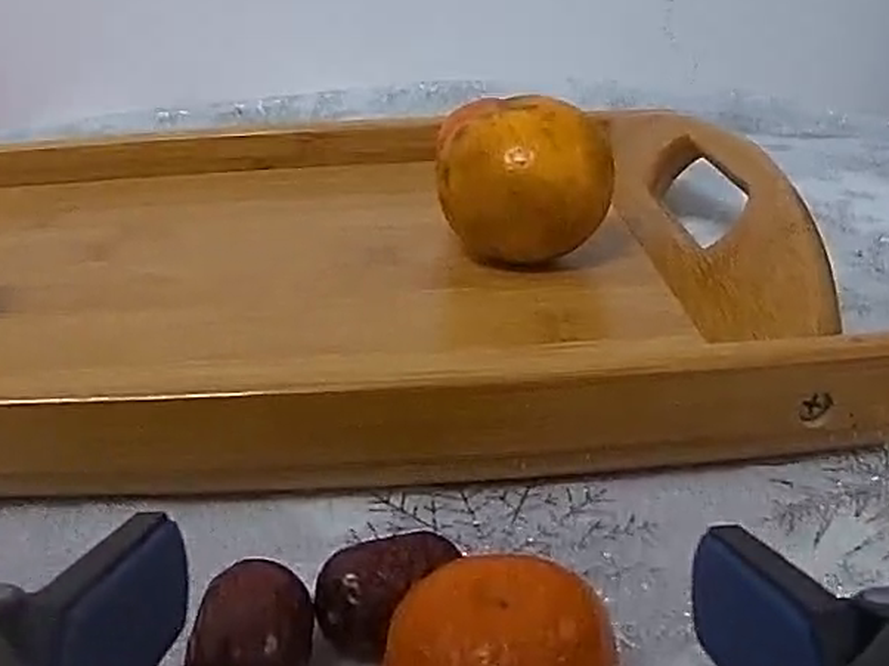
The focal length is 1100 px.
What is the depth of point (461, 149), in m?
0.320
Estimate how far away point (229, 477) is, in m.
0.227
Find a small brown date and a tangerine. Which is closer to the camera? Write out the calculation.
Small brown date: at (364, 584), depth: about 18.1 cm
Tangerine: at (502, 644), depth: about 15.5 cm
Compare the depths: 15.5 < 18.1
Closer: tangerine
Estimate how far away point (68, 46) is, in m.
0.741
